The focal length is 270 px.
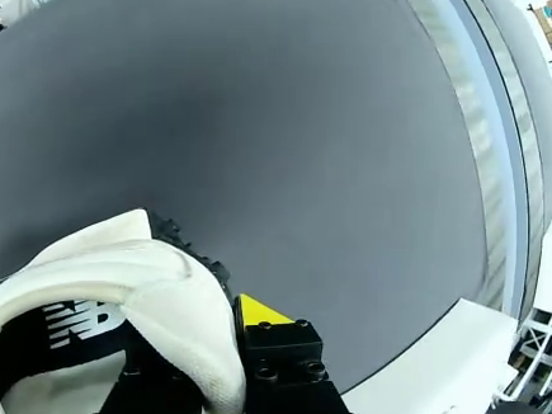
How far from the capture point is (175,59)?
0.238 metres

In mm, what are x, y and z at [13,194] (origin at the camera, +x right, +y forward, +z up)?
(-281, 186, 9)

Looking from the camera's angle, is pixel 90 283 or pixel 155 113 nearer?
pixel 90 283

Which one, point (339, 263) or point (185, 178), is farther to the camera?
point (339, 263)

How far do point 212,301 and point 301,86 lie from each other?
10.36 inches

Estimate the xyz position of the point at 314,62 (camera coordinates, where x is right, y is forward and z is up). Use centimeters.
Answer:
(5.2, 28.7, 17.0)

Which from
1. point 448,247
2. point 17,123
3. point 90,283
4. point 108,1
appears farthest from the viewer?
point 448,247

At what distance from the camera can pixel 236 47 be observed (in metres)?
0.258

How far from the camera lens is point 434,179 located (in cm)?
35.3

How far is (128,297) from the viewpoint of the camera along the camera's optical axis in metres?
0.069

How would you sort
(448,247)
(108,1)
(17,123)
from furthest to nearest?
(448,247), (108,1), (17,123)

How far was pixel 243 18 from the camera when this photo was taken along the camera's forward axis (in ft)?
0.849

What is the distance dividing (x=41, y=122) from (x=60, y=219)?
0.363ft

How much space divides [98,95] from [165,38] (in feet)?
0.320

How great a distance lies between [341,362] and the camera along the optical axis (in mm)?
318

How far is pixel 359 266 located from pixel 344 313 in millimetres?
61

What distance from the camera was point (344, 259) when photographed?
0.306 meters

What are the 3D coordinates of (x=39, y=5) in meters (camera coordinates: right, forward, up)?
(-0.296, 0.170, 0.273)

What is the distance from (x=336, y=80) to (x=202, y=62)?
6.32 inches

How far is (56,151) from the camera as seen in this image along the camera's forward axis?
7.99 inches

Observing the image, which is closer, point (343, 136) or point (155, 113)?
point (155, 113)

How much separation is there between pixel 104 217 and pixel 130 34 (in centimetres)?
20.6

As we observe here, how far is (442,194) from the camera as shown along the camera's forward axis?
0.360 m
